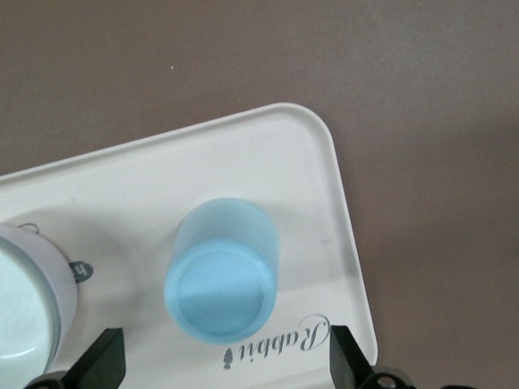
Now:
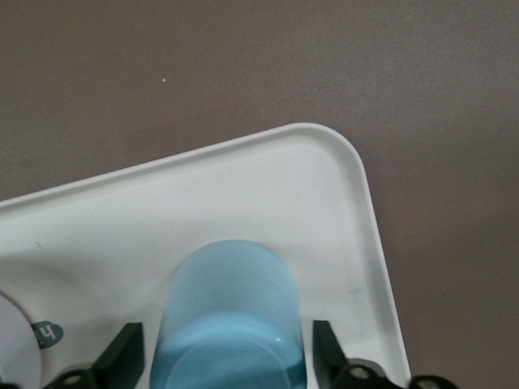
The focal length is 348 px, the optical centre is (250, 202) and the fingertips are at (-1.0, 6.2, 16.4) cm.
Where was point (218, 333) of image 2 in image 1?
[213, 252]
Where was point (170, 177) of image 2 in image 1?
[177, 146]
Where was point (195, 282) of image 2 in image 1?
[197, 224]
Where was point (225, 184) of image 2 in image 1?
[221, 153]
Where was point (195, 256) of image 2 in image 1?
[197, 209]
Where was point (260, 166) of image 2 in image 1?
[250, 138]
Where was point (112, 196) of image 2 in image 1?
[130, 161]
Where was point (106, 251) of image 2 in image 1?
[127, 206]
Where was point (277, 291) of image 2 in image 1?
[260, 232]
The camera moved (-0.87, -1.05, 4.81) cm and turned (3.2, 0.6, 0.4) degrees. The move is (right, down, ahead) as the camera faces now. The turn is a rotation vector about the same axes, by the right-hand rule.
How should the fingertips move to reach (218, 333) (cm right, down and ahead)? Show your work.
Match in image 1: (213, 252)
Lens distortion: small
Corrected for the turn = (213, 252) rotated by (-3.2, -0.6, -0.4) degrees = (209, 272)
Parallax in y = 272 - 333 = -61 px
Pixels from centre = 272 - 202 = 70 px
Depth = (focal length * move down - pixels from centre * move ahead) / parallax = (348 * (-1.05) - 70 * 4.81) / (-61) = (-365.4 - 336.7) / (-61) = -702.1 / (-61) = 11.5 cm
Right of the camera = (x - centre x) * depth / focal length = (218 - 250) * 11.5 / 348 = -1.1 cm
Down from the camera = (y - centre y) * depth / focal length = (333 - 202) * 11.5 / 348 = 4.3 cm
From the fingertips = (right, down, depth) - fingertips = (-1.1, 4.3, 11.5) - (-1.0, 6.2, 16.4) = (-0.1, -1.9, -4.9) cm
If I closed now, would that point be between the fingertips? no
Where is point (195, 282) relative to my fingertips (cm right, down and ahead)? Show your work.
Match in image 1: (197, 224)
Lens distortion: small
Corrected for the turn = (197, 224) rotated by (-3.2, -0.6, -0.4) degrees = (193, 244)
Parallax in y = 244 - 282 = -38 px
Pixels from centre = 244 - 202 = 42 px
Depth = (focal length * move down - pixels from centre * move ahead) / parallax = (348 * (-1.05) - 42 * 4.81) / (-38) = (-365.4 - 202.02) / (-38) = -567.42 / (-38) = 14.9 cm
Right of the camera = (x - centre x) * depth / focal length = (195 - 250) * 14.9 / 348 = -2.4 cm
Down from the camera = (y - centre y) * depth / focal length = (282 - 202) * 14.9 / 348 = 3.4 cm
From the fingertips = (right, down, depth) - fingertips = (-2.4, 3.4, 14.9) - (-1.0, 6.2, 16.4) = (-1.4, -2.8, -1.5) cm
If I closed now, would that point be between the fingertips? no
